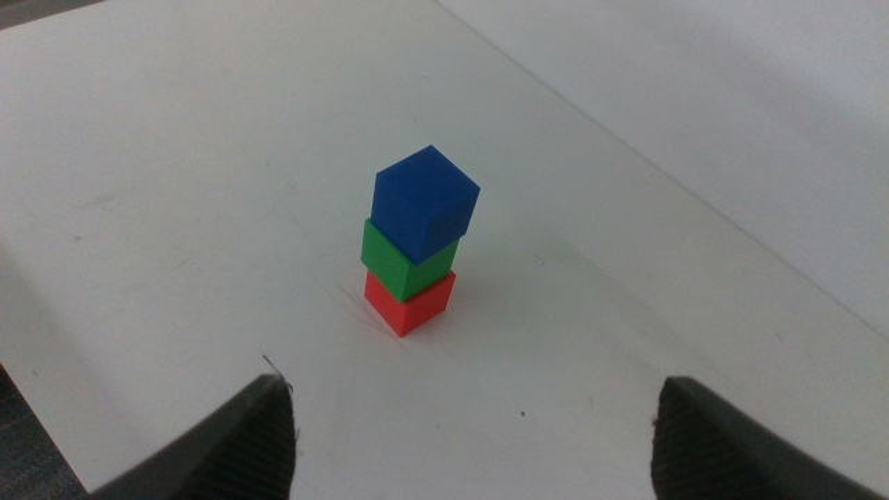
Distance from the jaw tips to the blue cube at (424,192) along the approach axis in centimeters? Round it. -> Approx. 29 centimetres.
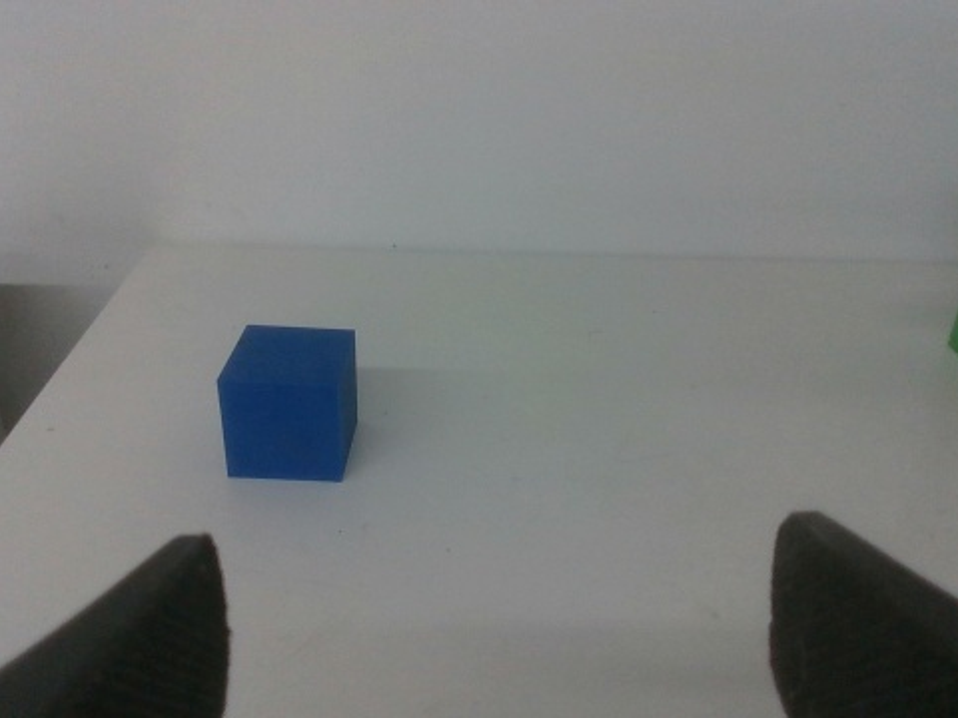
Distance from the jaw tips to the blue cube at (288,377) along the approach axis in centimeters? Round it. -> Approx. 25 centimetres.
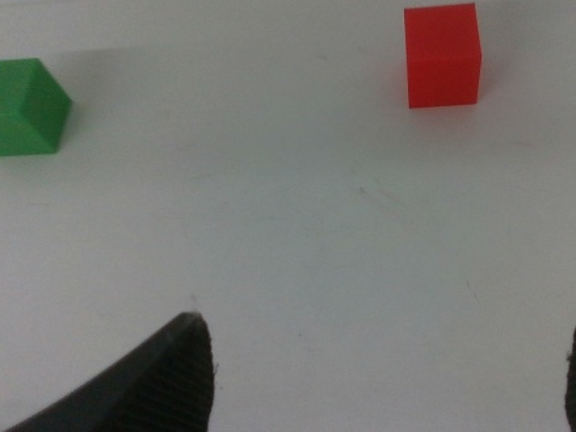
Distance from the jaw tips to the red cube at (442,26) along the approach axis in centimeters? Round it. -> Approx. 32 centimetres.
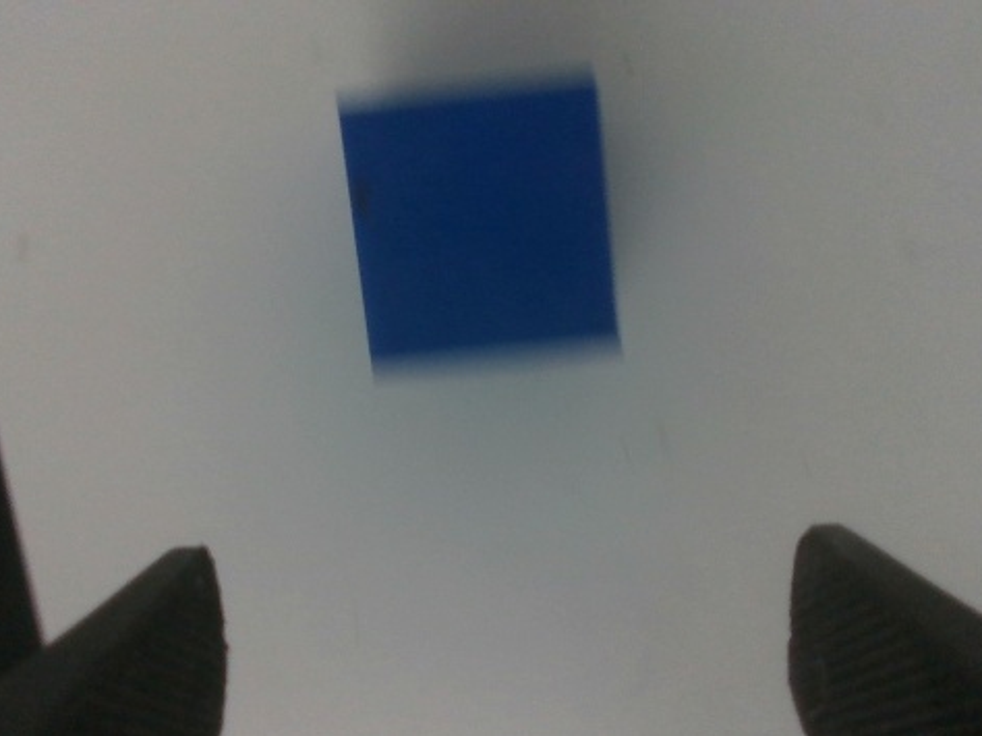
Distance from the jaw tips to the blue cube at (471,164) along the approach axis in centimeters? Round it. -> Approx. 8 centimetres.
